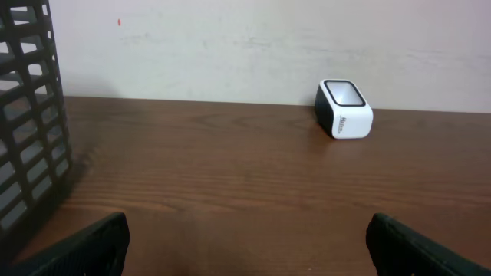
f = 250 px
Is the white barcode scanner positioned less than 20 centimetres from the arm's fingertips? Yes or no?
No
